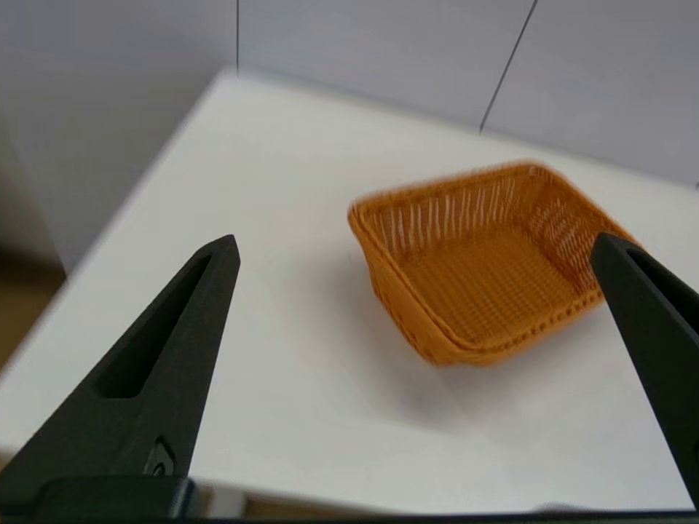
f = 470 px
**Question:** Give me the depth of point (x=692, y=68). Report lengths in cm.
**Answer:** 59.3

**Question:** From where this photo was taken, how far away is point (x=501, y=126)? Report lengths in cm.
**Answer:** 69.5

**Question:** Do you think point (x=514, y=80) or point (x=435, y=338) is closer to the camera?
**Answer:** point (x=435, y=338)

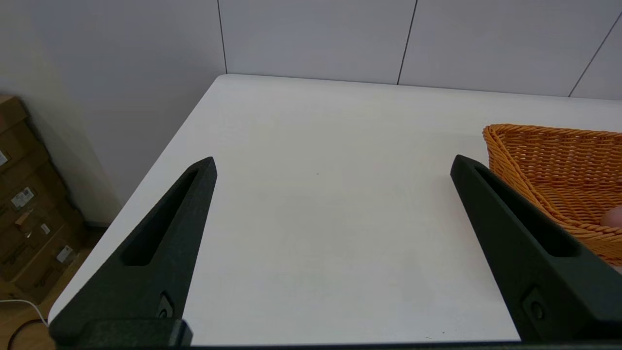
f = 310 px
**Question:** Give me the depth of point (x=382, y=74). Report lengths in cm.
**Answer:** 67.7

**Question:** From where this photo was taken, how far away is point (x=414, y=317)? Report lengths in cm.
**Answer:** 30.3

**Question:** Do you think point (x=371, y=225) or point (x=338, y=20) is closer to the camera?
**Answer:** point (x=371, y=225)

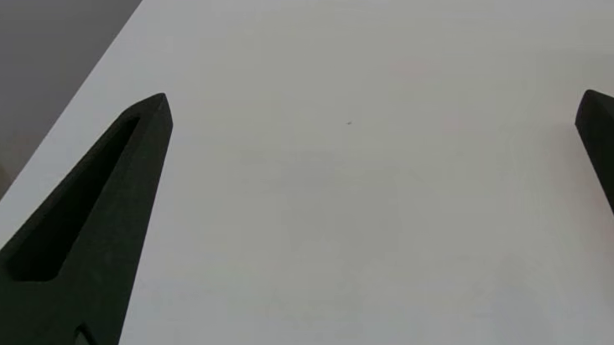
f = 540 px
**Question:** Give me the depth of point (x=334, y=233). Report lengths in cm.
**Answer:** 36.6

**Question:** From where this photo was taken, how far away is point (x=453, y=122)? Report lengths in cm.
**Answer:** 44.9

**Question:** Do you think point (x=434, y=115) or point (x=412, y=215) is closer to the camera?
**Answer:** point (x=412, y=215)

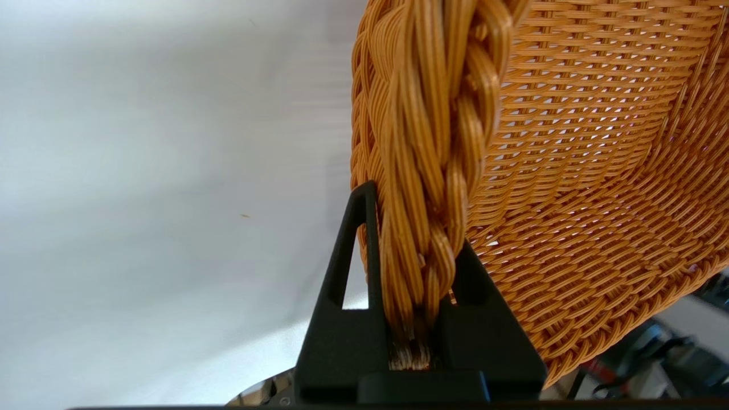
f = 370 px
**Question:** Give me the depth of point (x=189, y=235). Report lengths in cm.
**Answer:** 18.4

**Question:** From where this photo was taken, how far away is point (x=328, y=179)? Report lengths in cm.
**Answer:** 21.5

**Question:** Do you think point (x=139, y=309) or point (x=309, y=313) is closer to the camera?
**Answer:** point (x=139, y=309)

